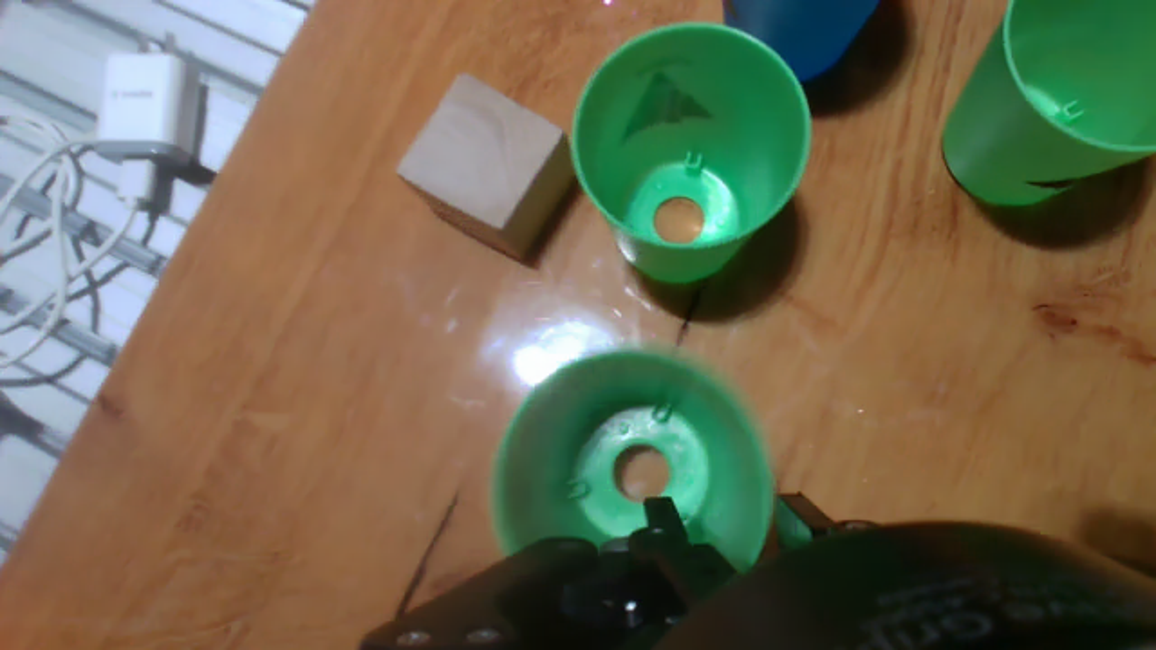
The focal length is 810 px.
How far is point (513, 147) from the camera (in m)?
0.31
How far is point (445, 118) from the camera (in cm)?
31.4
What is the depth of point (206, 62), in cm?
38.8
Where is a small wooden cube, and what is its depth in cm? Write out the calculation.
Pixel: (488, 168)
Opposite edges: (425, 127), (556, 206)
Size in the image = sqrt((556 - 425)**2 + (206 - 127)**2) = 153 px
Physical size ~ 6.2 cm
Depth = focal length * physical size / size in the image = 810 * 6.2 / 153 = 32.8 cm
